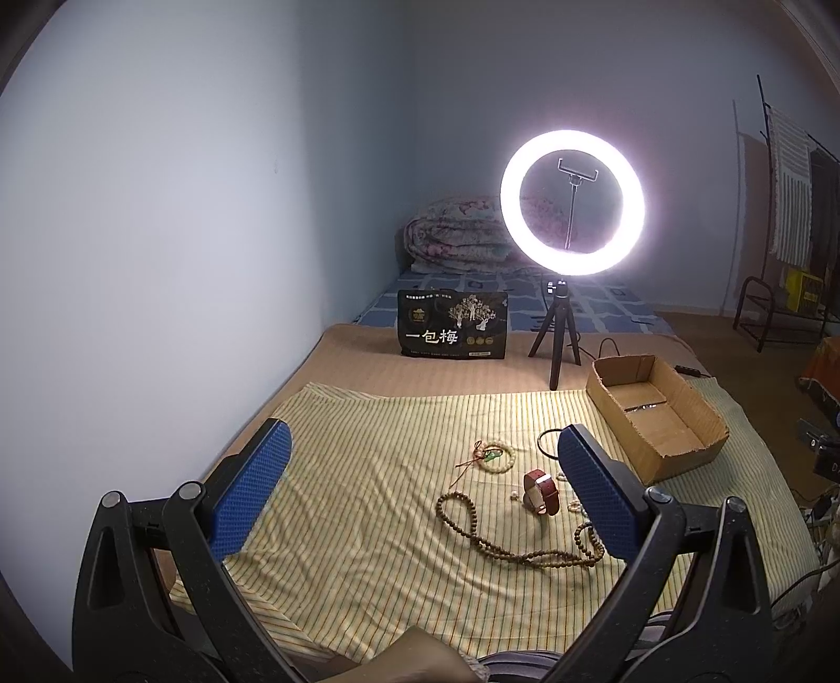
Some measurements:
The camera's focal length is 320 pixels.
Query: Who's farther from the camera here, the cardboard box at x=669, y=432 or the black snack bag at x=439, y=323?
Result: the black snack bag
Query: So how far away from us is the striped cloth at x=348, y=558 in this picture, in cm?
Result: approximately 30.0 centimeters
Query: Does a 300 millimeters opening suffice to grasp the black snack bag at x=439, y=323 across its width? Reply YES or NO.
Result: YES
